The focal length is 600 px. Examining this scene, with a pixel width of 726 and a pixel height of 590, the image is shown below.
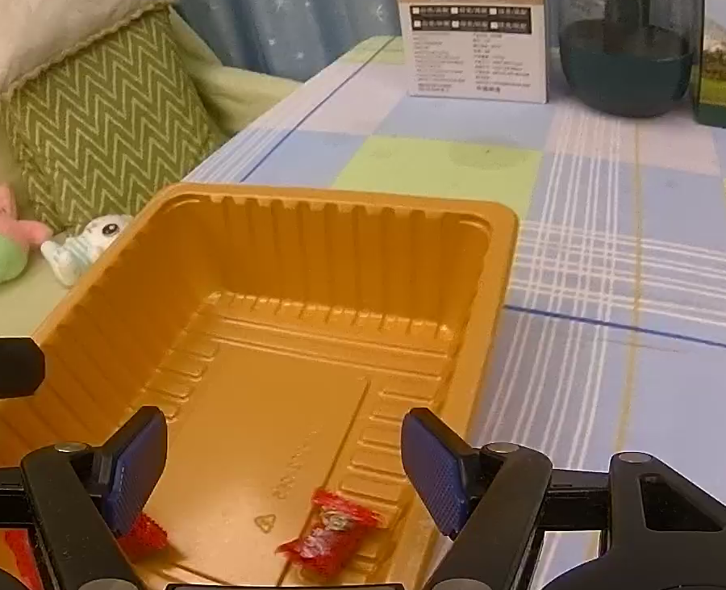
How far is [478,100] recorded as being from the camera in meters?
0.538

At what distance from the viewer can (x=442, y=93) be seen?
1.804 feet

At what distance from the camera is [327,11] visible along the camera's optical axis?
1.120 metres

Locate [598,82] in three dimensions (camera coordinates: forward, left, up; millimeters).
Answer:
(475, -209, 180)

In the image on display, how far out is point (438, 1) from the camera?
490 millimetres

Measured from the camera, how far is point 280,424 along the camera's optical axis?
0.976 ft

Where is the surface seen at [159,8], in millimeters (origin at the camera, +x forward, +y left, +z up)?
(1087, 404, 589)

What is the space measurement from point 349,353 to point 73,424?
0.502ft

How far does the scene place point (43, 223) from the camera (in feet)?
3.584

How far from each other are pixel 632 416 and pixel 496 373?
7.5 cm

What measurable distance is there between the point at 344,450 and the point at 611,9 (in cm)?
41.4

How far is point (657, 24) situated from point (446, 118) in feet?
0.694

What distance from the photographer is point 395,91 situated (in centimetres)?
57.6

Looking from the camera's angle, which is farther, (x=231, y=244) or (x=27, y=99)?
(x=27, y=99)

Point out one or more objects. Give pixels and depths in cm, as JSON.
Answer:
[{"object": "red wrapped candy", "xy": [331, 533], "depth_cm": 23.0}, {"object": "tray", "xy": [335, 202], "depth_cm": 32.3}]

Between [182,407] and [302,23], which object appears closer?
[182,407]

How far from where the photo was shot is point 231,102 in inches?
46.68

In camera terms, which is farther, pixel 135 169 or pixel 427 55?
pixel 135 169
